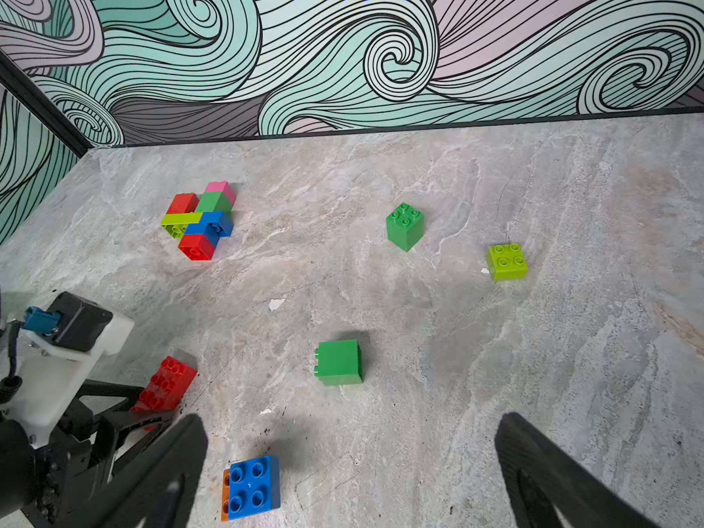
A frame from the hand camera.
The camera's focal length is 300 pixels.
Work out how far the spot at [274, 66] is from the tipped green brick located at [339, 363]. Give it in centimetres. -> 47.3 cm
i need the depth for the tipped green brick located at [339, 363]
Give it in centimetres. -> 28.4 cm
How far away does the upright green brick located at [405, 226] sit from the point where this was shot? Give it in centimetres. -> 34.9 cm
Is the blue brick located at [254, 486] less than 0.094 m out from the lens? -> No
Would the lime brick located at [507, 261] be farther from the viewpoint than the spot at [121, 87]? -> No
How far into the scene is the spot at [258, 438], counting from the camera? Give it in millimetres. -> 290 mm
